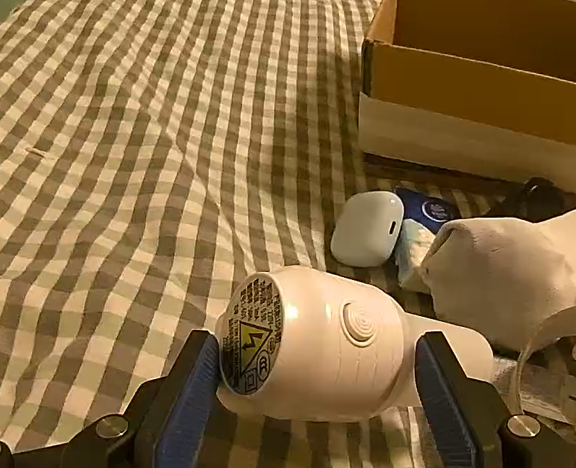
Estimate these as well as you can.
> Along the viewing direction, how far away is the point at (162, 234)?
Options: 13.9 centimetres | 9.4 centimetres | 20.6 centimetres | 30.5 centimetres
20.6 centimetres
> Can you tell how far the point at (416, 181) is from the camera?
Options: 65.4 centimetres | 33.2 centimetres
33.2 centimetres
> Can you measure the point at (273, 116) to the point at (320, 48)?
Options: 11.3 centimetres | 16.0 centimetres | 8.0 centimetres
11.3 centimetres
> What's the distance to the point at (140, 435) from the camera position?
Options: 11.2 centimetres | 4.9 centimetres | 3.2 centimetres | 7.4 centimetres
7.4 centimetres
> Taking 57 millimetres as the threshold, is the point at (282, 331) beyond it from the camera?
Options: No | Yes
Yes
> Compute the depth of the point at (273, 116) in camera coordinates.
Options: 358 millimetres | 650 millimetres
358 millimetres
